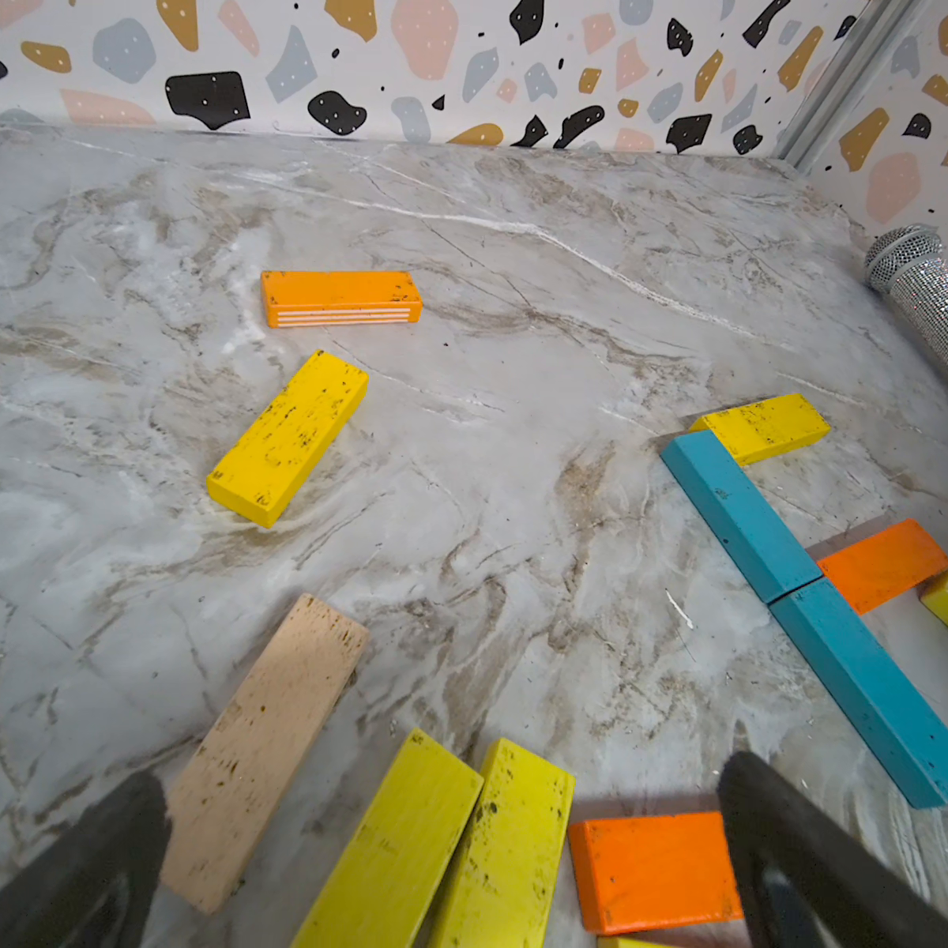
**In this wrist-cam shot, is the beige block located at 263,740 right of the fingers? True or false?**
false

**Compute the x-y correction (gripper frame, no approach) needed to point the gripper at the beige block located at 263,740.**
5 centimeters to the left, 5 centimeters down

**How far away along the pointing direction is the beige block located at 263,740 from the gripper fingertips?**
6 centimeters

